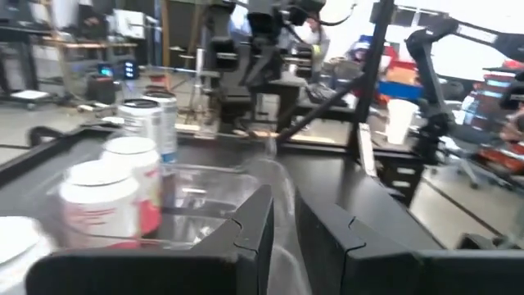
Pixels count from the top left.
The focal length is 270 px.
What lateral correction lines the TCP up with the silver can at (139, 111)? Left: 19.7 centimetres.
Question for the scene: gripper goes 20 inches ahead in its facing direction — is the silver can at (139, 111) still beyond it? No.
